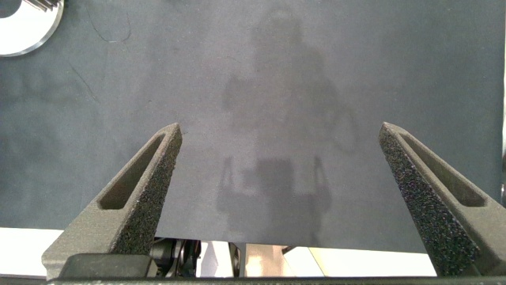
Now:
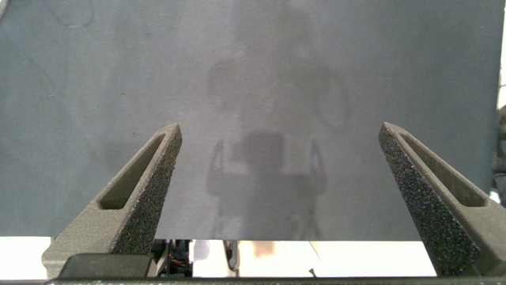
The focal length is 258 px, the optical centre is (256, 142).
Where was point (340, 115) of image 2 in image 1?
[349, 126]
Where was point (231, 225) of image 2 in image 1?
[242, 227]
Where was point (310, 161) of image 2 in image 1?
[319, 169]
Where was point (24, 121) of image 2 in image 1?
[62, 122]
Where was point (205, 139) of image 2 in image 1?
[222, 144]
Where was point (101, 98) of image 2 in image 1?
[130, 104]
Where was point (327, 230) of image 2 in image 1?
[335, 237]
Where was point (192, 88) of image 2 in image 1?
[212, 97]
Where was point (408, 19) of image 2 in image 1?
[412, 40]
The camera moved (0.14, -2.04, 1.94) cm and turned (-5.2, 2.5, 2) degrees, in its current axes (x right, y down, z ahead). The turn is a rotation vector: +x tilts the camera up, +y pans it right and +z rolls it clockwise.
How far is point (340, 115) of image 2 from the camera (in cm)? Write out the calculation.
In image 1: (349, 126)
Lens distortion: small
Corrected for the turn = (349, 126) rotated by (5.2, -2.5, -2) degrees = (336, 100)
Shift in y = 100 − 115 = -15 px
Pixels from centre = 100 − 142 = -42 px
Depth = (focal length × move down − pixels from centre × move ahead) ÷ shift = (258 × (-2.04) − (-42) × 1.94) ÷ (-15) = (-526.32 − (-81.48)) ÷ (-15) = -444.84 ÷ (-15) = 29.7 cm
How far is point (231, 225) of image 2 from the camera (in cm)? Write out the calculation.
In image 1: (242, 227)
Lens distortion: small
Corrected for the turn = (242, 227) rotated by (5.2, -2.5, -2) degrees = (234, 203)
Shift in y = 203 − 225 = -22 px
Pixels from centre = 203 − 142 = 61 px
Depth = (focal length × move down − pixels from centre × move ahead) ÷ shift = (258 × (-2.04) − 61 × 1.94) ÷ (-22) = (-526.32 − 118.34) ÷ (-22) = -644.66 ÷ (-22) = 29.3 cm
